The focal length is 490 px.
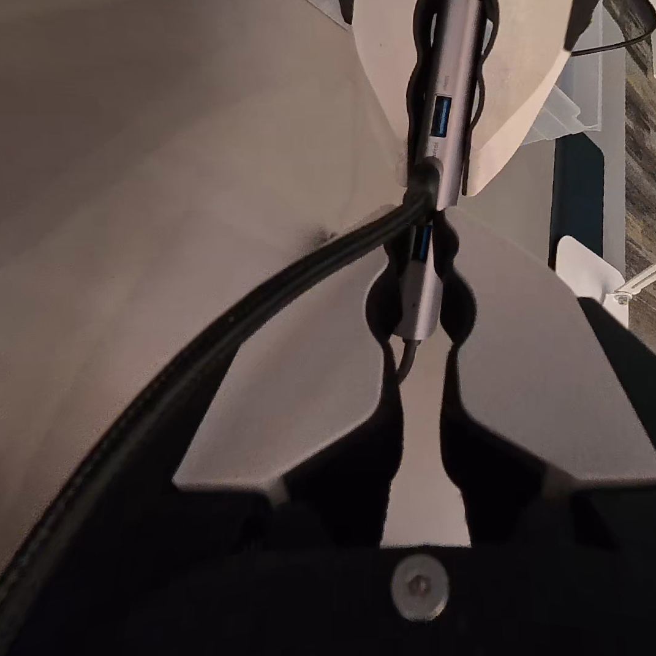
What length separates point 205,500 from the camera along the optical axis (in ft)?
0.23

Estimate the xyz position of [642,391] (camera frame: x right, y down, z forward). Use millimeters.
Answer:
(49, 10, 71)

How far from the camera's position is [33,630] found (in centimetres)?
6.4

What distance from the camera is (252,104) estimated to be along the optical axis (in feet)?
1.03

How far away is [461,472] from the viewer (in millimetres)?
77

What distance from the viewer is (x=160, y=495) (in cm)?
7.2

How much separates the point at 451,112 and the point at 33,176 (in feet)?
0.68

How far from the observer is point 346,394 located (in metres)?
0.08

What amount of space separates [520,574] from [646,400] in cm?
3.5

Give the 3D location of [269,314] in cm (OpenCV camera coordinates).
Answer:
(-1.0, -0.3, 9.6)

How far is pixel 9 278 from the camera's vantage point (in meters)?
0.25

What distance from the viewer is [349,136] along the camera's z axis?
355 mm

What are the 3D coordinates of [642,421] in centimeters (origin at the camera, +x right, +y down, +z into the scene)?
(4.6, 1.4, 6.7)

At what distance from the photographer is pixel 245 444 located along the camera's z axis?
0.08 m
